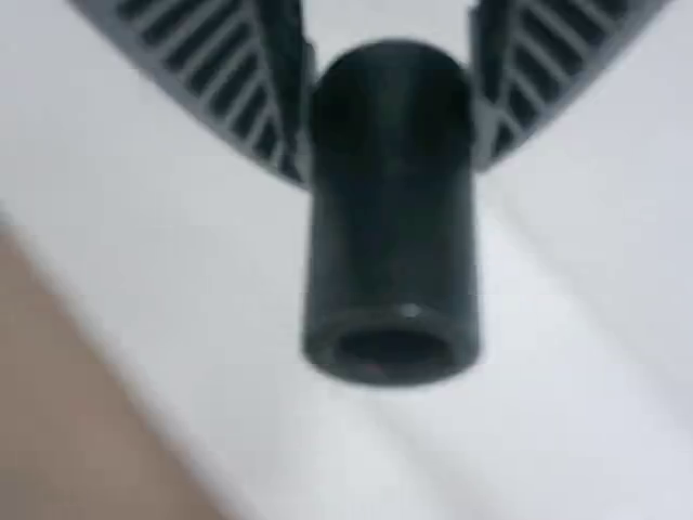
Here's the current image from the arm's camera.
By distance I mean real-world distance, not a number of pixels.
I'd like to know the distance between the spot at (394, 209) and the spot at (297, 295). Round it. Answer in a sentence.
=> The straight-line distance between the spot at (394, 209) and the spot at (297, 295) is 9 cm.
What's the camera depth reading for the sleeve seen at (390, 216)? Round it. Answer in a sentence.
=> In this image, the depth of the sleeve seen at (390, 216) is roughly 9 cm.
Is the spot at (78, 325) out past 30 cm from the camera? Write 1 for yes and 0 for no.
=> 0
